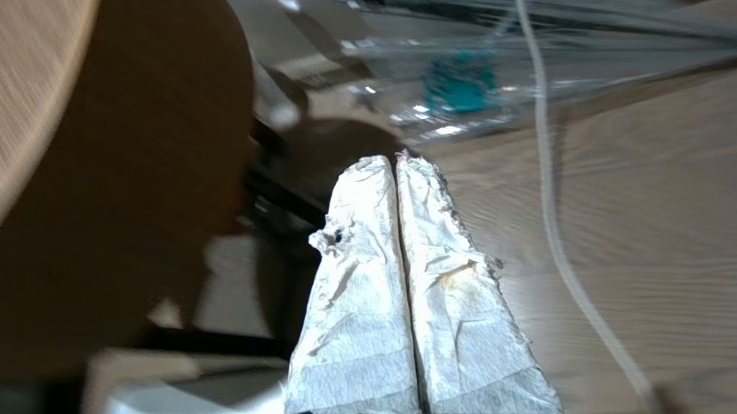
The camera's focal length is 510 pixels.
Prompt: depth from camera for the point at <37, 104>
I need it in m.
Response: 0.249

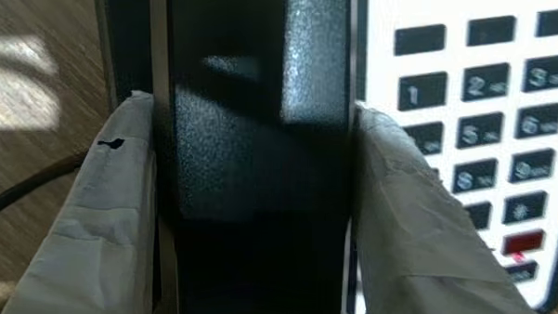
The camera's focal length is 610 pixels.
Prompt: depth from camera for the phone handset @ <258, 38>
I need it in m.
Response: 0.121

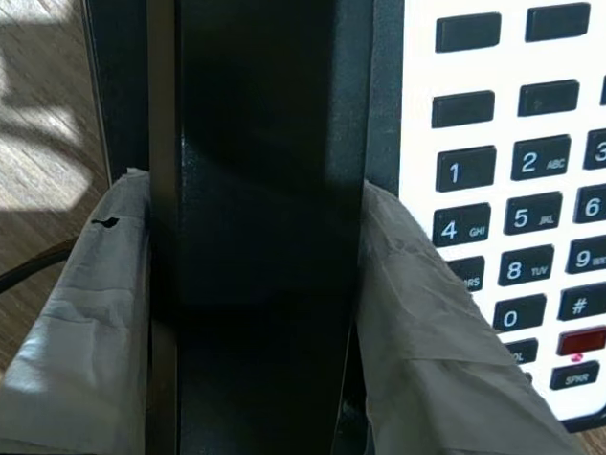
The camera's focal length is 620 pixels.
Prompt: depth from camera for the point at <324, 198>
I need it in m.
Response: 0.122

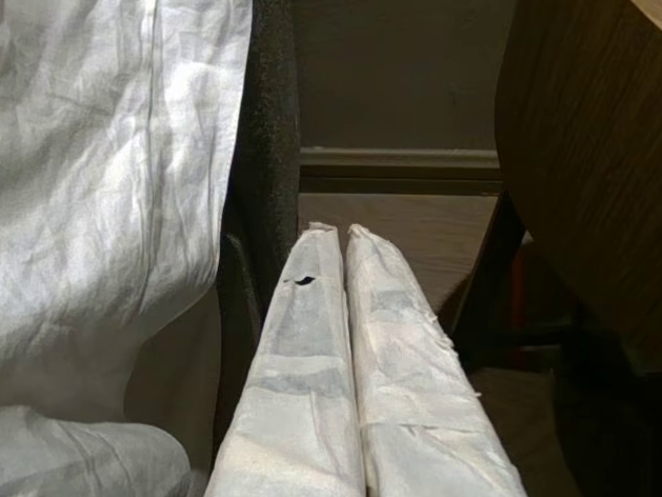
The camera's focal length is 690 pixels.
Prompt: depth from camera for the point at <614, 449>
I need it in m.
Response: 0.765

